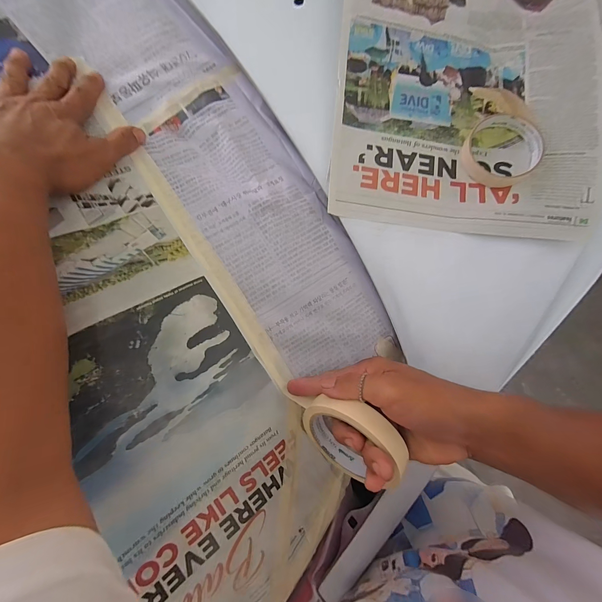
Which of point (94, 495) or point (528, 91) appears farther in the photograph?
point (528, 91)

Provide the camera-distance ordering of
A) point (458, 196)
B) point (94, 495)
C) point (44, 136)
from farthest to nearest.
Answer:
point (458, 196)
point (44, 136)
point (94, 495)

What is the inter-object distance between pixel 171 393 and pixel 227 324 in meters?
0.078

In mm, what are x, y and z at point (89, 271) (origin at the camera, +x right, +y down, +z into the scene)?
(-182, -25, 250)

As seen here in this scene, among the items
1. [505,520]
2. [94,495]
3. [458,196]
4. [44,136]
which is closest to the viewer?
[94,495]

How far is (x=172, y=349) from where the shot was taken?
258 mm

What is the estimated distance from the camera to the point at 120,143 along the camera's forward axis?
286 millimetres

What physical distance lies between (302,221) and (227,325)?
13.8 cm

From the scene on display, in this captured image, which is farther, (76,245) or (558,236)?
(558,236)

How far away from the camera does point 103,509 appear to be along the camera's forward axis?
208mm

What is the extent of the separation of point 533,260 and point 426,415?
0.266m

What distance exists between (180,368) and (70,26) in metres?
0.394

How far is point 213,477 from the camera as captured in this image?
0.815 feet

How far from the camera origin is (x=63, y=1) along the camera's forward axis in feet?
1.055

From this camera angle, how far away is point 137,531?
21.7cm

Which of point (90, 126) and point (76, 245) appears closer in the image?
point (76, 245)

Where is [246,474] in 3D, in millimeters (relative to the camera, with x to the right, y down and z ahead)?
(-49, 154, 257)

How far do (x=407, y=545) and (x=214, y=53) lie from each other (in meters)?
0.600

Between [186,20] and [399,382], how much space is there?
0.461 metres

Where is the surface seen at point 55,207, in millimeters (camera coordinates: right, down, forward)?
(-217, -83, 257)

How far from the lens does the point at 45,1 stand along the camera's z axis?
31.5 centimetres

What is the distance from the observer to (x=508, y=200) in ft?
1.103

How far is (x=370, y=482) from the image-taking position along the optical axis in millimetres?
216
